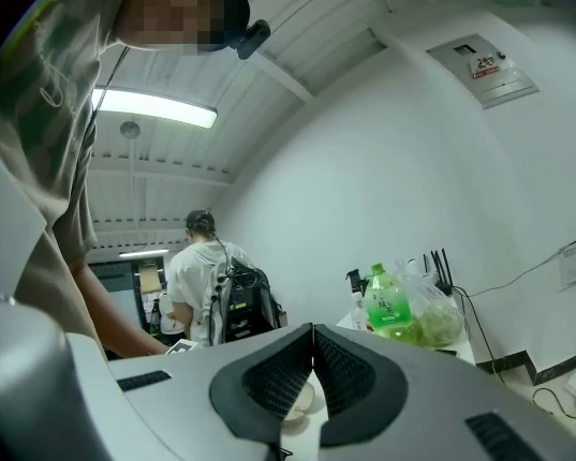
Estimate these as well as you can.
**Find the distance between the surface at (182, 151) and the surface at (288, 151). Measure in m. Round it.**
1.5 m.

**the surface at (227, 165) or the surface at (307, 237) nearer to camera**
The surface at (307, 237).

**Estimate the distance that separates the surface at (300, 221) and the surface at (227, 165). Measure in m. Round it.**
1.7 m.

**how far away is the surface at (300, 221) from the camera in this shot
Measure in m. Round it.**
1.5 m.

**Is the surface at (236, 210) farther from the camera than the surface at (288, 151), or is it the other way around?**
The surface at (236, 210).

**dist the surface at (307, 237) to the surface at (236, 210)? Measure in m. Round it.**
1.4 m.

